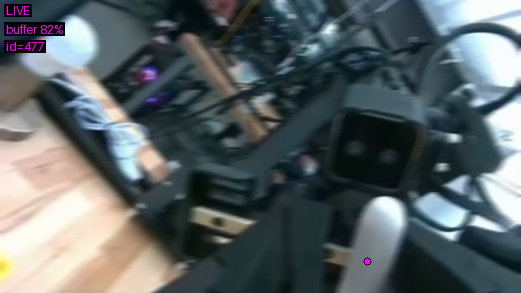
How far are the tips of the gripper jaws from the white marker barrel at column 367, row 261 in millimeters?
26 mm
